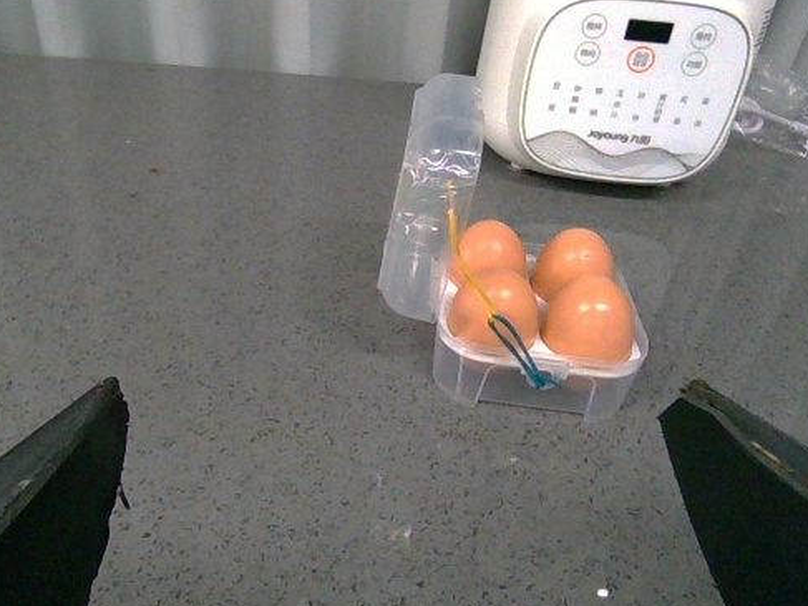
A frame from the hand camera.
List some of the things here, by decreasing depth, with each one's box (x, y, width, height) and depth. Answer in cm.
1. orange egg: [531, 227, 83, 75], 34.5 cm
2. orange egg: [450, 219, 78, 67], 34.3 cm
3. clear plastic container: [433, 284, 216, 136], 31.9 cm
4. orange egg: [448, 269, 91, 78], 30.9 cm
5. orange egg: [541, 274, 94, 88], 30.6 cm
6. clear plastic container: [378, 75, 106, 247], 26.9 cm

